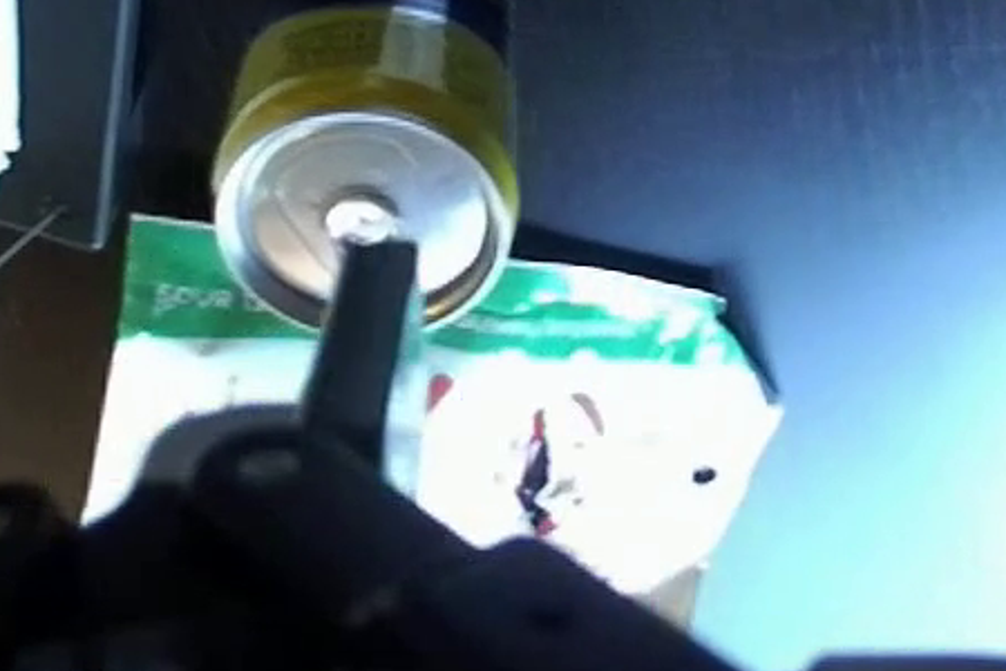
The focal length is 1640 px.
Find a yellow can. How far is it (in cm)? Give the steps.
Position in the image: (367, 133)
Edges: (247, 57), (506, 57)
Size in the image = 506 - 247 = 259 px
True size ≈ 5.1 cm
Depth = focal length · true size / size in the image = 1640 · 5.1 / 259 = 32.3 cm
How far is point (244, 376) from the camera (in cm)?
47.4
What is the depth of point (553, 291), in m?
0.491
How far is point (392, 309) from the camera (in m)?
0.141
